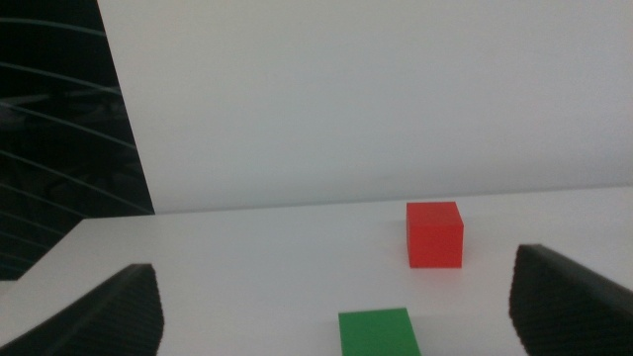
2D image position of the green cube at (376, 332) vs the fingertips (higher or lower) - Lower.
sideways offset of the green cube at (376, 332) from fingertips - 3.6 cm to the right.
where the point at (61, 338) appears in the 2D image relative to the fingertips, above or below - Below.
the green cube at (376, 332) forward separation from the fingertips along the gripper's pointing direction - 14.2 cm.
